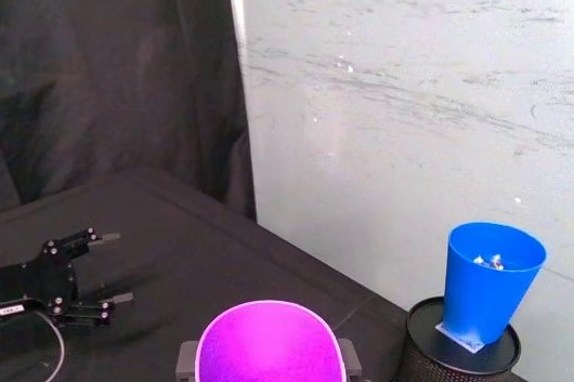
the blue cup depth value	11.3 in
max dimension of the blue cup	3.9 in
